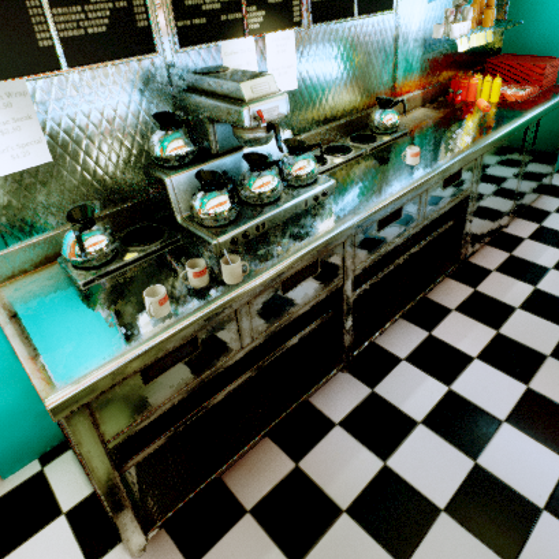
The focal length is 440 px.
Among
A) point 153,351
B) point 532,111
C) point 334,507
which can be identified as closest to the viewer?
point 153,351

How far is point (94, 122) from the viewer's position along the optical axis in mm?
2011

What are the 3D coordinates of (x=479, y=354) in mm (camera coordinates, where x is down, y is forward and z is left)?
(480, 2986, -1337)

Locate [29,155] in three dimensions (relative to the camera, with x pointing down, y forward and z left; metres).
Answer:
(-0.55, 1.86, 1.08)

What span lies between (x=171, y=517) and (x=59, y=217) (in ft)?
4.98

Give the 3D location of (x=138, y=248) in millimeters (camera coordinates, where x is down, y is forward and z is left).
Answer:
(-163, 2093, 668)

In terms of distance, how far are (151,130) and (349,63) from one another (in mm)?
1609

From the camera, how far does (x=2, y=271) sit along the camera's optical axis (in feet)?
6.58

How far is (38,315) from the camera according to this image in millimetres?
1842

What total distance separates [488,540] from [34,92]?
2.83 metres

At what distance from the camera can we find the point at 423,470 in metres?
2.42

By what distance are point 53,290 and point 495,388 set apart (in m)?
2.53

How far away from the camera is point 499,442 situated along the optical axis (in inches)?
98.4

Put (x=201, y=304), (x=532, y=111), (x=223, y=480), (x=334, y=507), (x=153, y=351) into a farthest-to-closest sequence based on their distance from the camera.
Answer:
(x=532, y=111), (x=223, y=480), (x=334, y=507), (x=201, y=304), (x=153, y=351)

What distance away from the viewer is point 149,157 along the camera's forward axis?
89.6 inches

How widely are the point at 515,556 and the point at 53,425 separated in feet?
7.96

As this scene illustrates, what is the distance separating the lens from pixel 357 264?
8.16 feet

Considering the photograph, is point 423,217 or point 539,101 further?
point 539,101

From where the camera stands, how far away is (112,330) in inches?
68.2

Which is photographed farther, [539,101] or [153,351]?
[539,101]

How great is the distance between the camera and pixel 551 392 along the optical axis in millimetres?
2710

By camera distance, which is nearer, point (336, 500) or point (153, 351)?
point (153, 351)

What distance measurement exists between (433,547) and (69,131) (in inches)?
99.2
